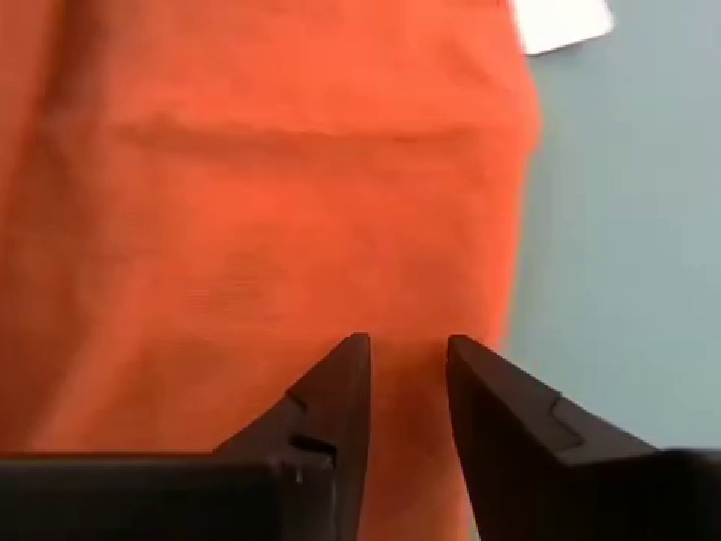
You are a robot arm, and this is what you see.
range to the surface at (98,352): 10 cm
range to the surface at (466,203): 13 cm
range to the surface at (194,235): 12 cm
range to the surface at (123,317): 11 cm
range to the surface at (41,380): 10 cm
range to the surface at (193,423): 11 cm
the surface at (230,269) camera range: 12 cm
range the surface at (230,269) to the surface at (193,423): 4 cm
